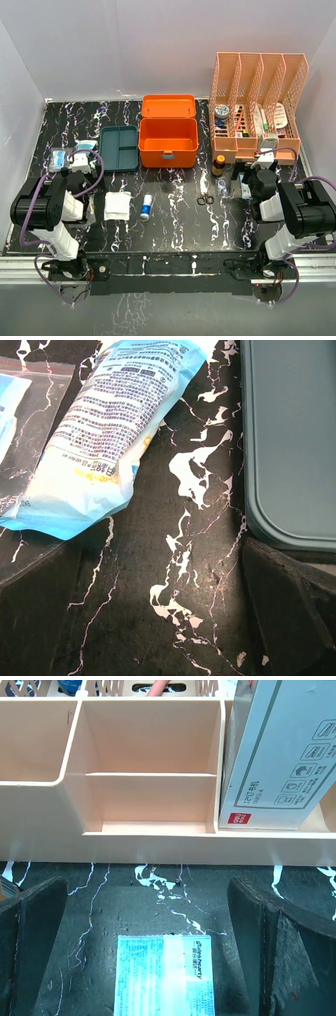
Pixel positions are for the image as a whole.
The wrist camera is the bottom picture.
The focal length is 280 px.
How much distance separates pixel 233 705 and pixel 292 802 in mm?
62

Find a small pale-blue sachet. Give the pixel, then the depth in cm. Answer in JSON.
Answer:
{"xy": [165, 974], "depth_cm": 16.6}

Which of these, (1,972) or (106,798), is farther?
(106,798)

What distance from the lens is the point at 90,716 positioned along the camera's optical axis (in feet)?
0.53

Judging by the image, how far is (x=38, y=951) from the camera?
0.11 meters

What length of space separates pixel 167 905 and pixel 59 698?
14.3 cm

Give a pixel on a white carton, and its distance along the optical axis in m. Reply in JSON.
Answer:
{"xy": [294, 750], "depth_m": 0.122}

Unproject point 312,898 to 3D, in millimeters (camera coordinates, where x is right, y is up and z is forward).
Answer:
(100, -35, 193)

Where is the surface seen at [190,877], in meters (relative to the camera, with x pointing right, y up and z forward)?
(0.016, -0.021, 0.200)

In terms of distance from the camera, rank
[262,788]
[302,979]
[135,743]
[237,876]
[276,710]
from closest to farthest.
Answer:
[302,979]
[276,710]
[262,788]
[135,743]
[237,876]

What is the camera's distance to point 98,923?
18.4 cm

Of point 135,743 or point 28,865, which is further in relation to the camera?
point 28,865

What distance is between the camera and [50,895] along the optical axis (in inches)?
4.87

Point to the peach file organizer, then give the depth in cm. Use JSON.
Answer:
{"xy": [147, 841], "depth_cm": 17.4}

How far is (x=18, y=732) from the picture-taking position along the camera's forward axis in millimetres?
173

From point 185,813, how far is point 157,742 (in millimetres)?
51

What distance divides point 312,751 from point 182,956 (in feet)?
0.43

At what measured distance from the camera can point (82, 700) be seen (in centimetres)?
15.3

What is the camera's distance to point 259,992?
0.11 metres

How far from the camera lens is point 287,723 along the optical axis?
0.363 feet
